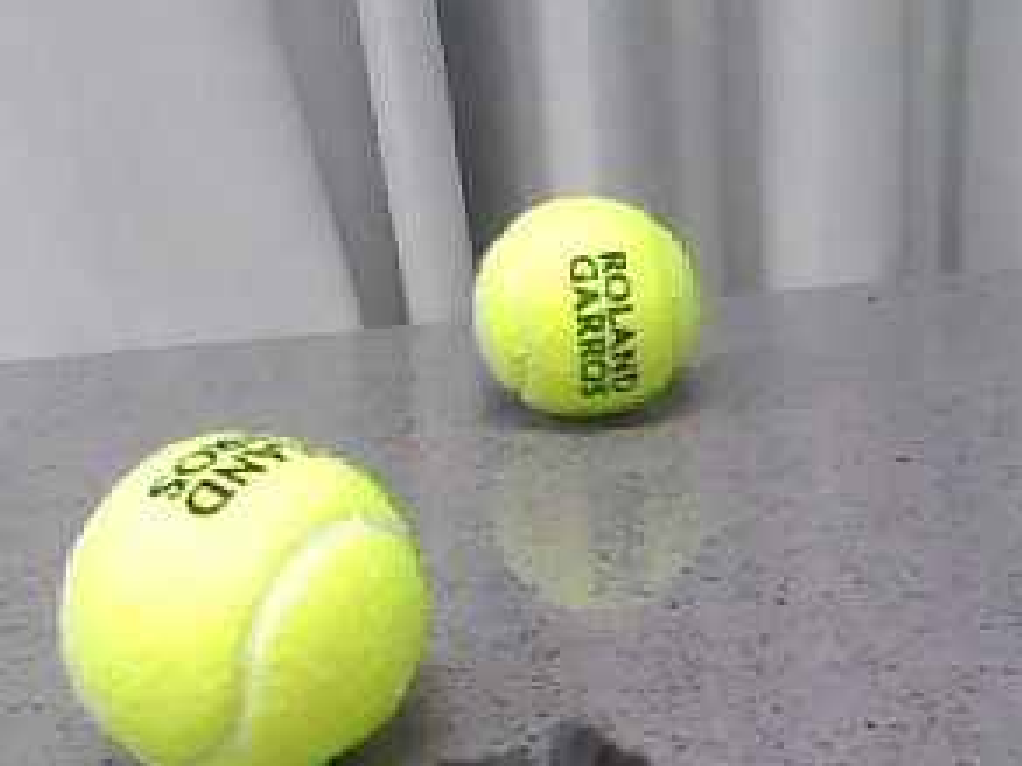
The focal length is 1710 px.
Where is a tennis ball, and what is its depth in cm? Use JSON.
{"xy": [246, 606], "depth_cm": 30.3}
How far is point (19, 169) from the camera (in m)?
0.640
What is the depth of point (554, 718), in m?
0.353
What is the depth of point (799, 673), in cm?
36.3
